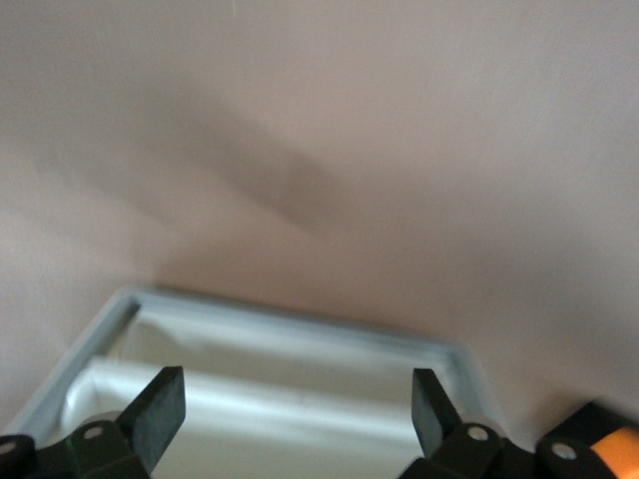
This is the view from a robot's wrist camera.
<question>Point <488, 221> and point <111, 381>: which of them is farther from the lens?
Options: point <488, 221> | point <111, 381></question>
<answer>point <488, 221></answer>
<question>Say which is more distant from the camera: point <215, 60> or point <285, 335>.
Options: point <215, 60> | point <285, 335></question>
<answer>point <285, 335></answer>
<question>Check the photo: how much farther is point <489, 171> than point <559, 463>?
Options: 154mm | 311mm | 76mm | 38mm</question>
<answer>154mm</answer>
<question>Camera distance of point <543, 409>?
Options: 645mm | 350mm</question>
<answer>350mm</answer>
<question>Say how far point <559, 463> is from point <215, 60>.
Options: 118mm | 241mm</question>
<answer>241mm</answer>
<question>Work out how far point <111, 381> is from point <285, 335>.
Options: 120mm | 207mm | 41mm | 70mm</question>
<answer>120mm</answer>
